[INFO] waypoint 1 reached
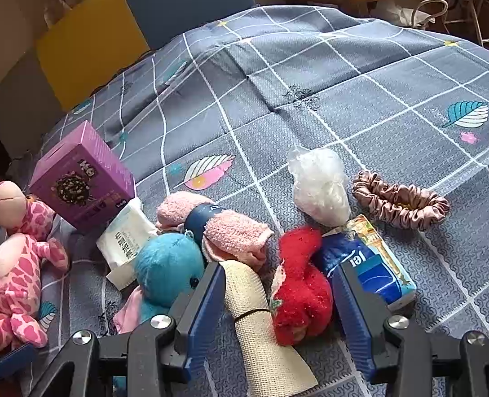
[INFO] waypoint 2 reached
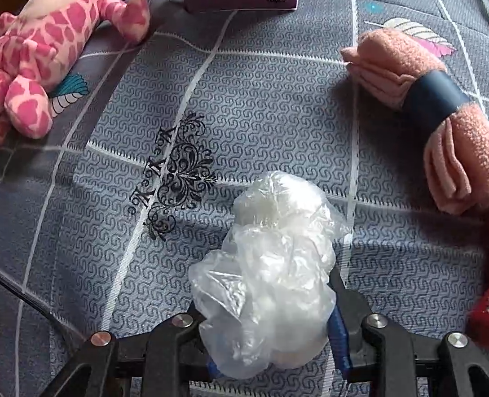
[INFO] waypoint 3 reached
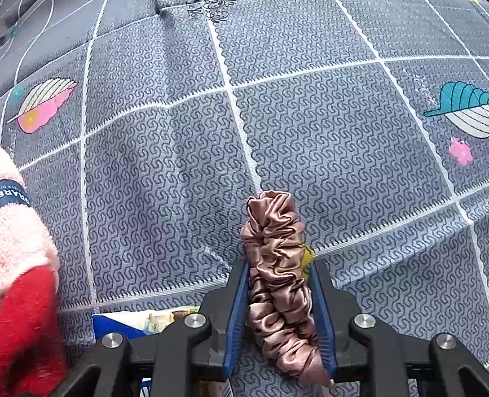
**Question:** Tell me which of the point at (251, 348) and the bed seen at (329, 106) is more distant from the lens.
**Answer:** bed seen at (329, 106)

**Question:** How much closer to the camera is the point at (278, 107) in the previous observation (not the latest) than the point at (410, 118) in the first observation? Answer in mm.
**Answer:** 106

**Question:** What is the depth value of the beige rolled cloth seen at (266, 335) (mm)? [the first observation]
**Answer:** 157

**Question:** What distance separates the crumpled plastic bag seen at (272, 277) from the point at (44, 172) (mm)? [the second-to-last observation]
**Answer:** 189

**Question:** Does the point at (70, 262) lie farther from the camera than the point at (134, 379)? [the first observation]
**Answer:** Yep.

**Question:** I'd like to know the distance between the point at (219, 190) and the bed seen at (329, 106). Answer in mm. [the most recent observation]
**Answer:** 77

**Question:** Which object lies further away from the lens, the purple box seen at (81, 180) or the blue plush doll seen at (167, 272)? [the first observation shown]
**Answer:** purple box

